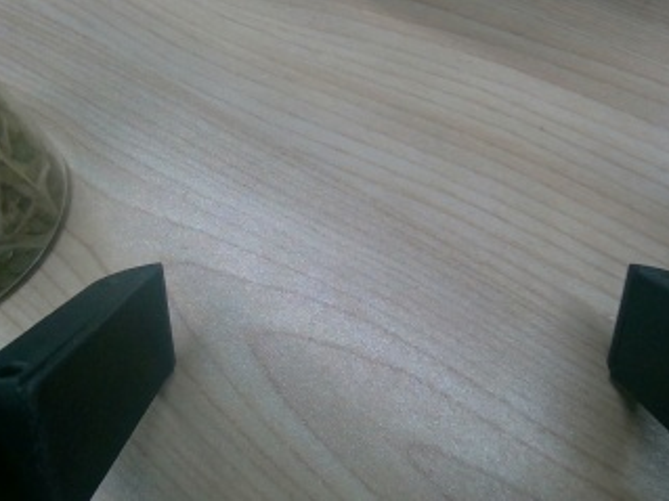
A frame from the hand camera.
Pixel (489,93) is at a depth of 5.6 in.
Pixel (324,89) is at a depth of 5.8 in.
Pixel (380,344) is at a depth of 4.2 in.
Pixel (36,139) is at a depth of 4.9 in.
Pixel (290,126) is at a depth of 5.5 in.
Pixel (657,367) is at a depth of 2.9 in.
